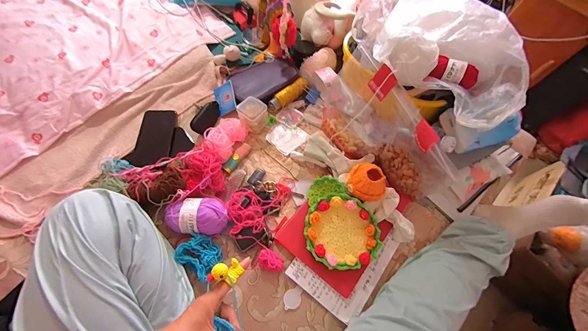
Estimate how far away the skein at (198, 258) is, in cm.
48.8
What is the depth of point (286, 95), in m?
0.643
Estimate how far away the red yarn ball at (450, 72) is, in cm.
49.2
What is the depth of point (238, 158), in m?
0.583
